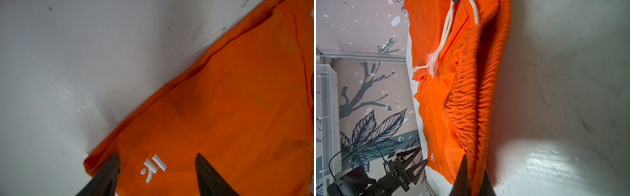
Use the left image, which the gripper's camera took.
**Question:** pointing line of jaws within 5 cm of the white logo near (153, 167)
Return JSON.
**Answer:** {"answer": true}

